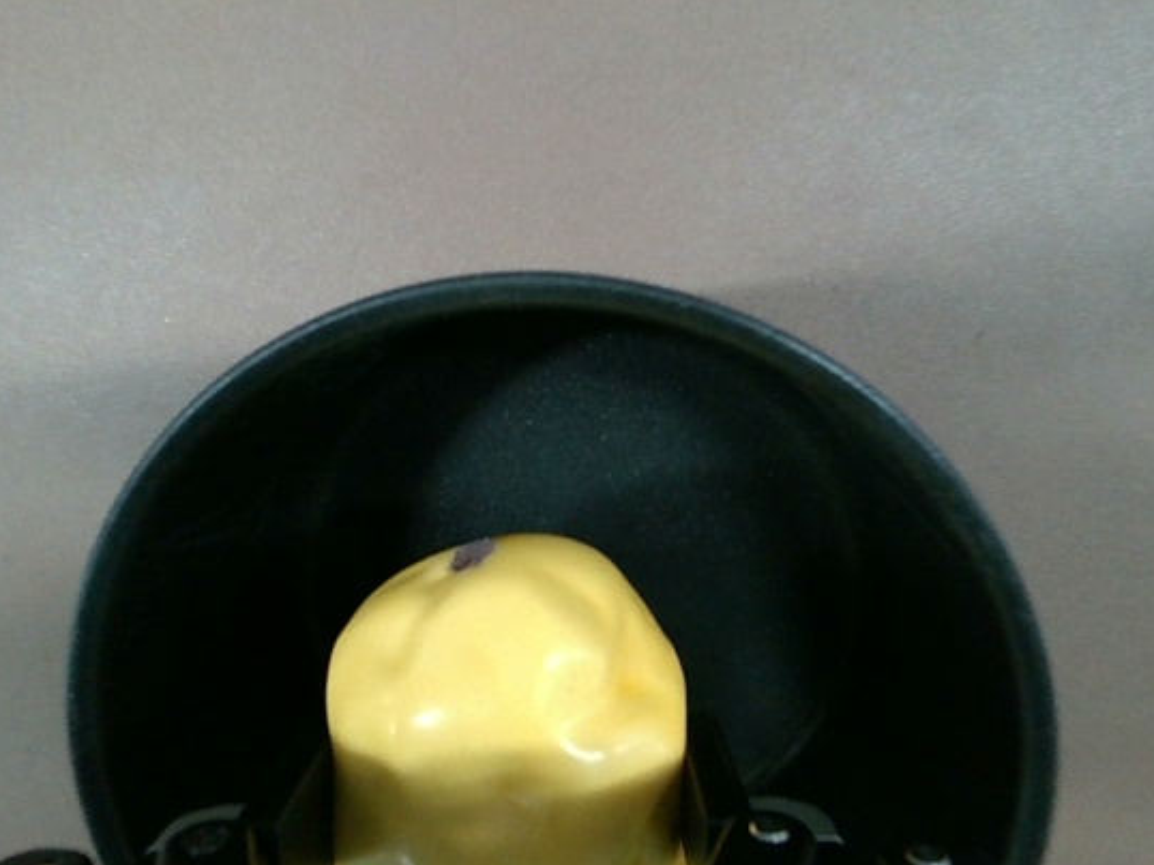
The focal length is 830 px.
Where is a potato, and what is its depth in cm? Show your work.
Location: (507, 754)
Edge pixels: (333, 745), (683, 745)
Apparent span = 683 - 333 = 350 px
Actual span ≈ 5.7 cm
Depth = focal length × actual span / apparent span = 830 × 5.7 / 350 = 13.5 cm
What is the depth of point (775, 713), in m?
0.221
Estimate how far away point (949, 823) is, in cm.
15.7
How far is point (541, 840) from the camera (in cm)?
13.0
